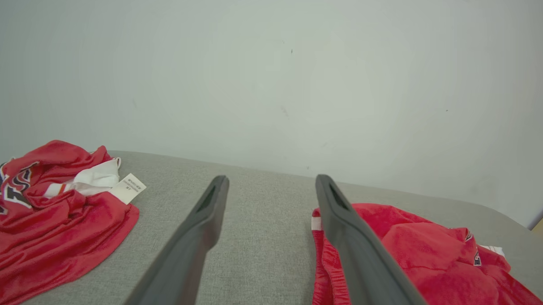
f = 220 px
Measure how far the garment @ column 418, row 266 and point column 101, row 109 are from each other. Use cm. About 76.1 centimeters.
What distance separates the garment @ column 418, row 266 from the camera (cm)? About 22.9 centimeters.
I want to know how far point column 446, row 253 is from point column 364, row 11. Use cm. About 59.5 centimeters.
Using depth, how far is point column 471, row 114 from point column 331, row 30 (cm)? About 58.5 centimeters.
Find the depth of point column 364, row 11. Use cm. About 58.1 centimeters.
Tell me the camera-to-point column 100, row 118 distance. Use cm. About 60.2 centimeters.
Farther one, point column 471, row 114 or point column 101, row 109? Point column 471, row 114.
